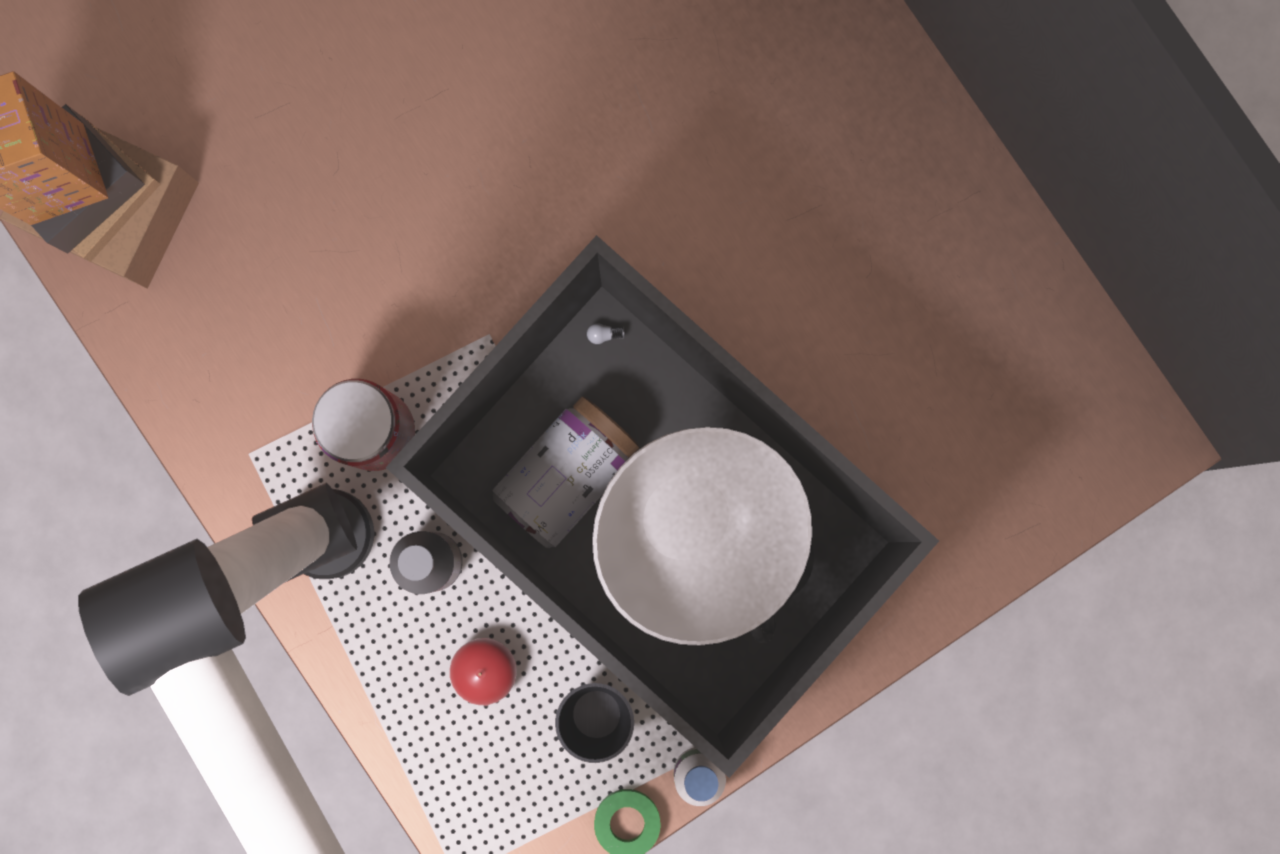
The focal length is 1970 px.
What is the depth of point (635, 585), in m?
1.664
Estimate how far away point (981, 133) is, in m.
1.870
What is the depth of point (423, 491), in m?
1.626
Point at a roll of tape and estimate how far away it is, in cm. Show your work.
Position in the image: (635, 803)
Endpoints: (594, 821), (659, 821)
Apparent span = 659 − 594 = 65 px
Actual span ≈ 6.0 cm
Depth = focal length × actual span / apparent span = 1970 × 6.0 / 65 = 181.8 cm
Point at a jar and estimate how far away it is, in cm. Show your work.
Position in the image: (361, 424)
Endpoints: (331, 457), (389, 391)
Apparent span = √((389 − 331)² + (457 − 391)²) = 88 px
Actual span ≈ 7.6 cm
Depth = focal length × actual span / apparent span = 1970 × 7.6 / 88 = 170.1 cm
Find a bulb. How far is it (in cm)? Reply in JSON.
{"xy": [603, 333], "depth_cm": 183.5}
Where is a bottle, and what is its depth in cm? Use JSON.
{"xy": [698, 778], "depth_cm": 173.6}
